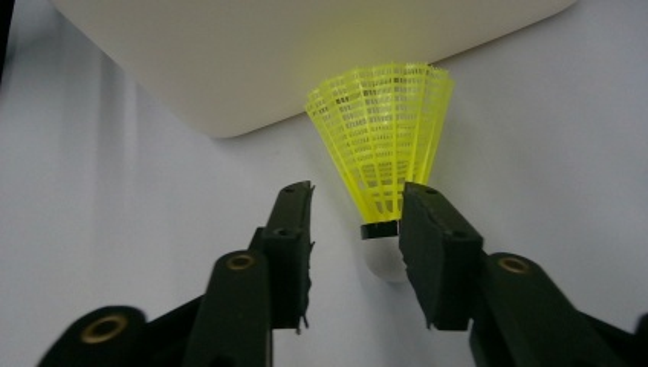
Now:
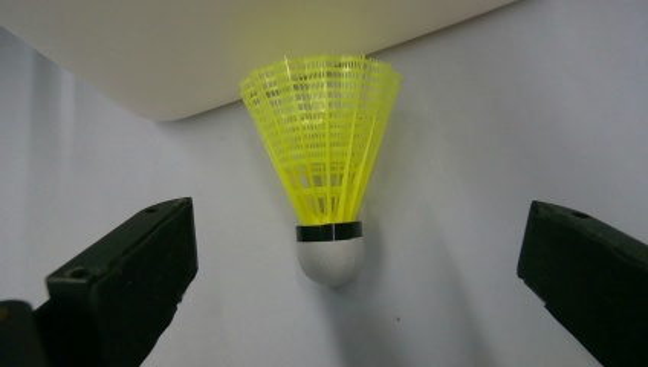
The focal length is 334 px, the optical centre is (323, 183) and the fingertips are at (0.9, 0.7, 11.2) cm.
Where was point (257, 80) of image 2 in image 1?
[327, 89]
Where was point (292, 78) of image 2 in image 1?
[362, 85]
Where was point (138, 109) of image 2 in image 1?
[203, 125]
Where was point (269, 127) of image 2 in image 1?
[337, 132]
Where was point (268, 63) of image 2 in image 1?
[338, 73]
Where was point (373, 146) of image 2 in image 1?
[433, 145]
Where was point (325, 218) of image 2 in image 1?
[391, 214]
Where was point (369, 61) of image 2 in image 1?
[430, 68]
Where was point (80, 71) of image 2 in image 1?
[152, 85]
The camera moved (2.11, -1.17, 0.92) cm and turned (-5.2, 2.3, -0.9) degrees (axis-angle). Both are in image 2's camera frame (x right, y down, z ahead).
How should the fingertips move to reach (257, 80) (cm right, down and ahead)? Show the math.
In image 1: (327, 89)
Lens distortion: small
With the camera's turn undone = (327, 89) rotated by (5.2, -2.3, 0.9) degrees = (315, 55)
Disparity in x = 315 - 257 = 58 px
Pixels from centre = 315 - 323 = -8 px
Depth = (focal length * move right - pixels from centre * move ahead) / disparity = (334 * 2.11 - (-8) * 0.92) / 58 = (704.74 - (-7.36)) / 58 = 712.1 / 58 = 12.3 cm
Right of the camera = (x - centre x) * depth / focal length = (257 - 323) * 12.3 / 334 = -2.4 cm
Down from the camera = (y - centre y) * depth / focal length = (80 - 183) * 12.3 / 334 = -3.8 cm
Offset = (right, down, depth) - fingertips = (-2.4, -3.8, 12.3) - (0.9, 0.7, 11.2) = (-3.3, -4.5, 1.1) cm
Would the fingertips close on that exact spot? no
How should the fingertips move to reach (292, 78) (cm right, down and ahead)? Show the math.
In image 1: (362, 85)
Lens distortion: small
With the camera's turn undone = (362, 85) rotated by (5.2, -2.3, 0.9) degrees = (351, 52)
Disparity in x = 351 - 292 = 59 px
Pixels from centre = 351 - 323 = 28 px
Depth = (focal length * move right - pixels from centre * move ahead) / disparity = (334 * 2.11 - 28 * 0.92) / 59 = (704.74 - 25.76) / 59 = 678.98 / 59 = 11.5 cm
Right of the camera = (x - centre x) * depth / focal length = (292 - 323) * 11.5 / 334 = -1.1 cm
Down from the camera = (y - centre y) * depth / focal length = (78 - 183) * 11.5 / 334 = -3.6 cm
Offset = (right, down, depth) - fingertips = (-1.1, -3.6, 11.5) - (0.9, 0.7, 11.2) = (-2.0, -4.3, 0.3) cm
Would the fingertips close on that exact spot? no
